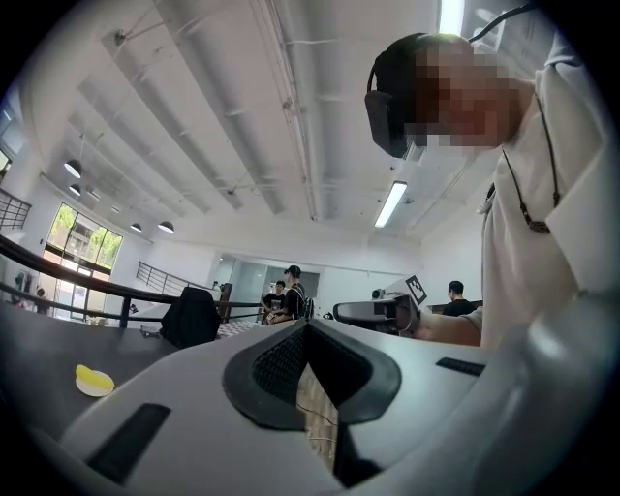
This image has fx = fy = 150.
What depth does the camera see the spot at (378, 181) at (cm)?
243.8 cm.

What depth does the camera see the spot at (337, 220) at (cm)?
399.2 cm.

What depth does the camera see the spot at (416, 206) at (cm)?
258.1 cm.

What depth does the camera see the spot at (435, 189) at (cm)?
206.5 cm.

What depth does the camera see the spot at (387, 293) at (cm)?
27.3 cm.

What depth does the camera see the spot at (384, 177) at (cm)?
231.9 cm.

